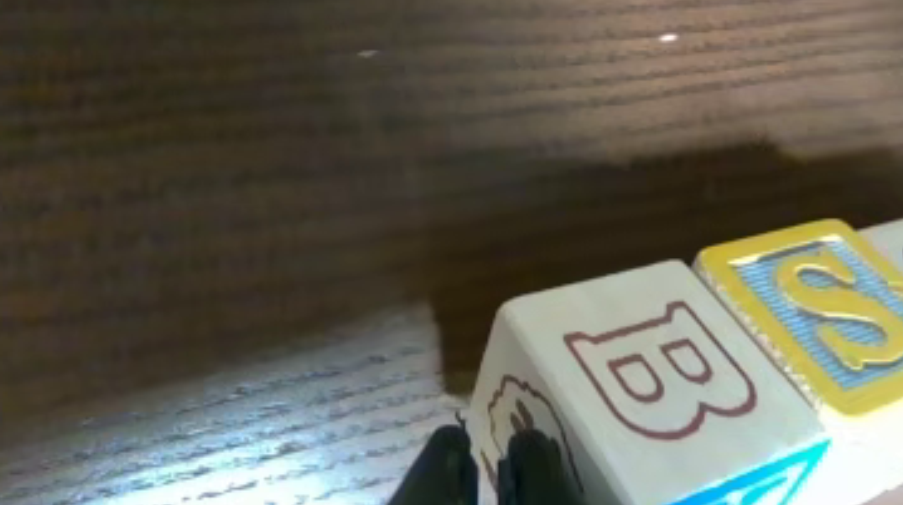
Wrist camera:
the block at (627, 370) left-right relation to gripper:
right
